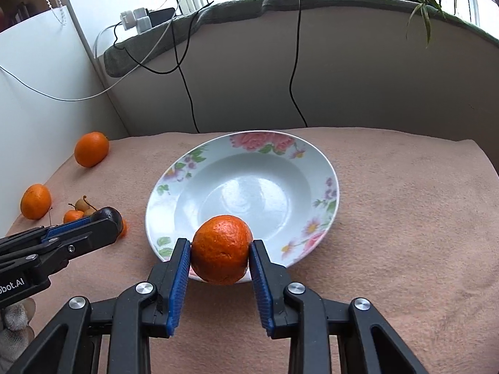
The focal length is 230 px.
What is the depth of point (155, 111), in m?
0.531
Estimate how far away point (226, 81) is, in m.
0.407
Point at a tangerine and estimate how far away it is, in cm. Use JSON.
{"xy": [220, 245], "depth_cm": 11.0}
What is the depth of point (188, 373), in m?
0.119
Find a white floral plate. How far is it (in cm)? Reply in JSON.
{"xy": [271, 179], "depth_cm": 22.8}
